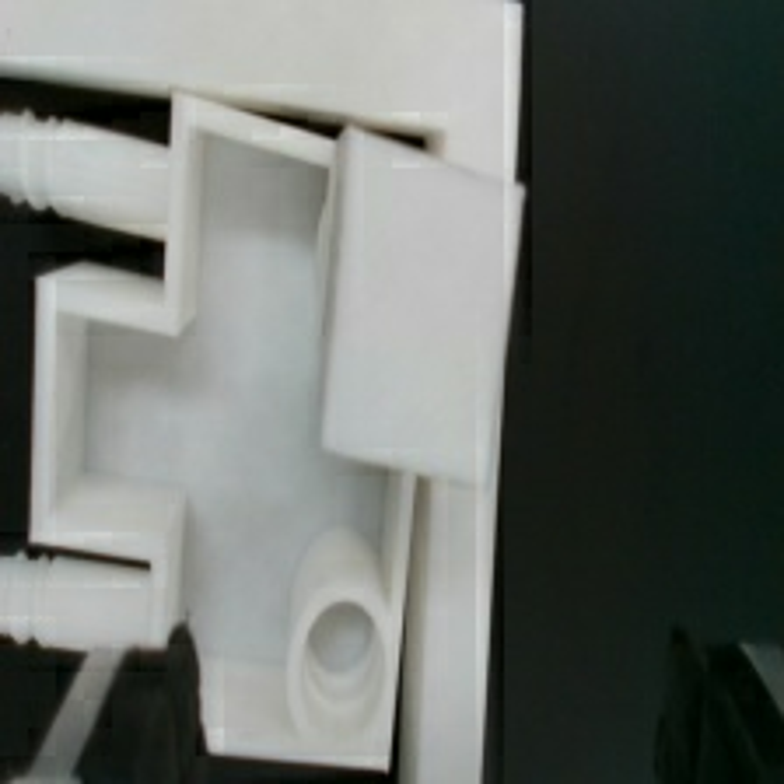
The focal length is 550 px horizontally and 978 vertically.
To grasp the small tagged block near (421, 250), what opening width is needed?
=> Around 3.0 cm.
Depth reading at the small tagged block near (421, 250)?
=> Around 9.4 cm.
